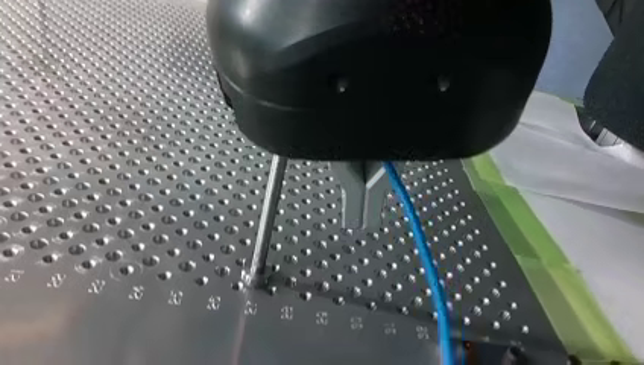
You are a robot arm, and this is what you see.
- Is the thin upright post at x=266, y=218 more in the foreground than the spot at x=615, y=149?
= yes
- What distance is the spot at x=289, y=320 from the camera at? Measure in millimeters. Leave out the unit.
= 252
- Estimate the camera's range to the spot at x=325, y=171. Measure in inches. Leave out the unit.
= 16
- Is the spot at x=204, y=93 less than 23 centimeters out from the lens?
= no
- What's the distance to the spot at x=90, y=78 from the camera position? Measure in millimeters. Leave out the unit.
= 446
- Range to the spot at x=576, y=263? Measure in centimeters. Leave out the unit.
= 37
